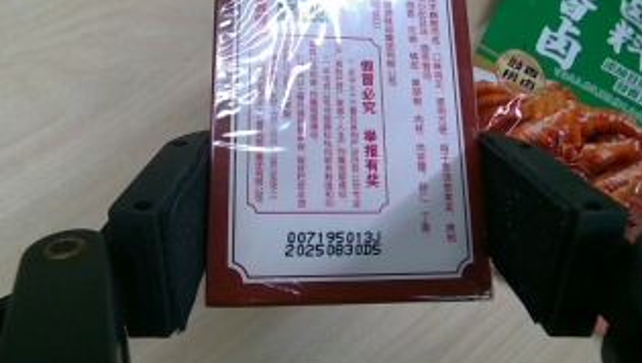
Please compute the straight-line distance between the spot at pixel (210, 202) and the red packet at pixel (341, 102). Measure in millimetres. -> 31 mm
Please compute the straight-line distance between the spot at pixel (590, 274) and the spot at pixel (471, 341). Measure in millimetres. -> 127 mm
Please compute the straight-line distance between the spot at pixel (557, 9) and the spot at pixel (107, 113). Measure in millimetres. -> 216 mm
Please compute the straight-line distance between the spot at pixel (516, 243) and the spot at pixel (33, 194). Measure in millimetres. -> 156 mm
